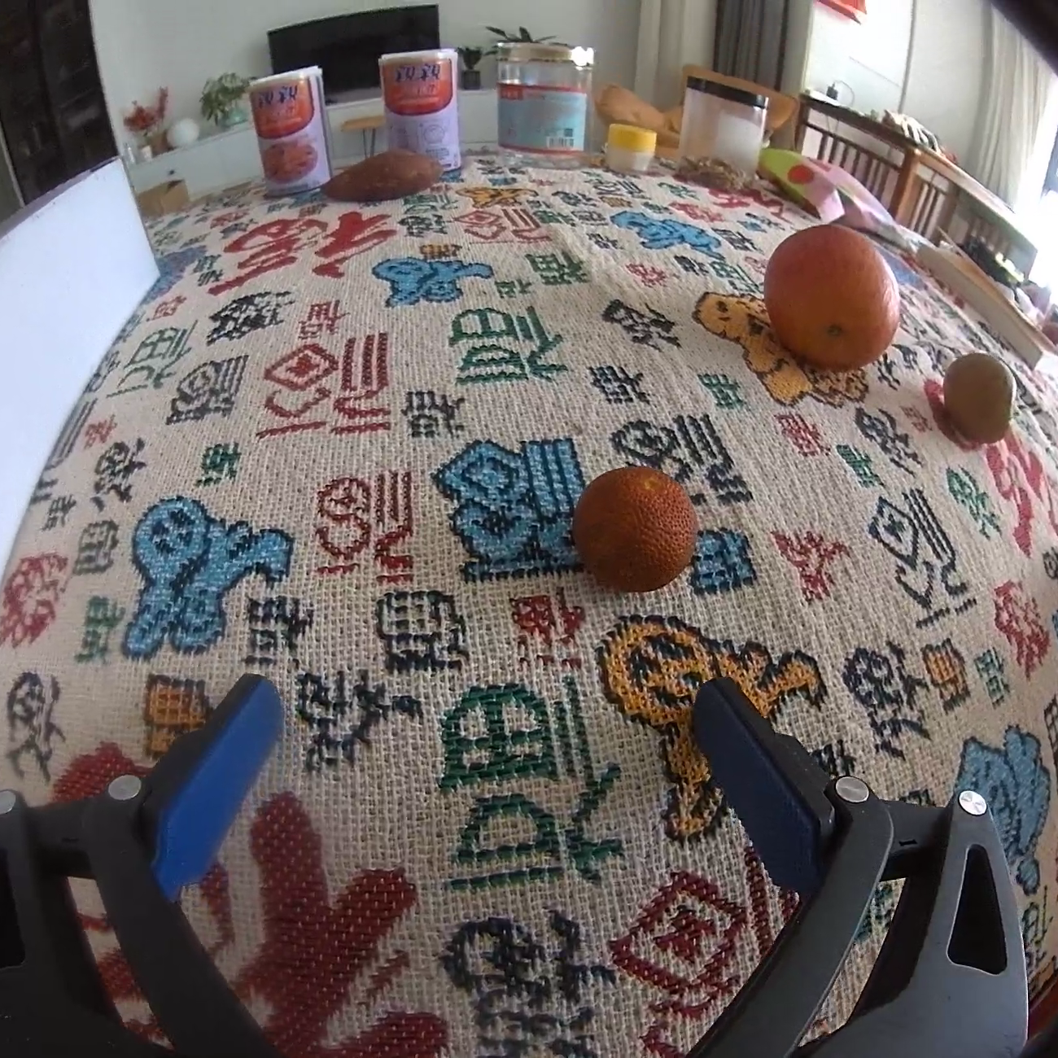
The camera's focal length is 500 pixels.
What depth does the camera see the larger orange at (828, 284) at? 14.7 cm
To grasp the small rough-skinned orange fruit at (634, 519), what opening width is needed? 3.0 cm
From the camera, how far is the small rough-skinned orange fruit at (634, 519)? 10.9 cm
